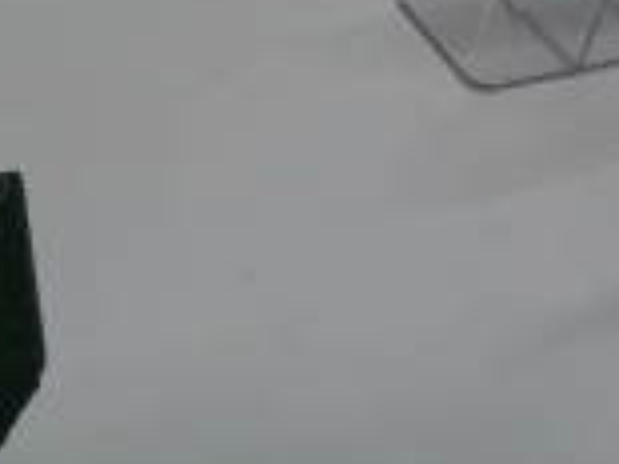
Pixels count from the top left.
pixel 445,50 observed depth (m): 0.287
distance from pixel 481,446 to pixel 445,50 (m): 0.144
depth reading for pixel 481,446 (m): 0.193
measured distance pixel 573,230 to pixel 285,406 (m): 0.100
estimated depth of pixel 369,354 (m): 0.206
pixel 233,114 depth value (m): 0.260
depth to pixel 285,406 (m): 0.195
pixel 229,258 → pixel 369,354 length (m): 0.044
